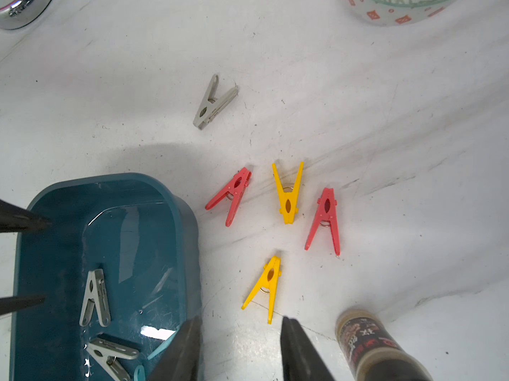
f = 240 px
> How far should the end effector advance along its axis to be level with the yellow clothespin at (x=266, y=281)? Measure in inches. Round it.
4 inches
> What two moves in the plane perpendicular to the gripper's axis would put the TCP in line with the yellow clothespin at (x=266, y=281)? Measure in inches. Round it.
1 inch right; 3 inches down
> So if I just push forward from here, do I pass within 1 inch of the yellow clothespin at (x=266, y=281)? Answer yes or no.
no
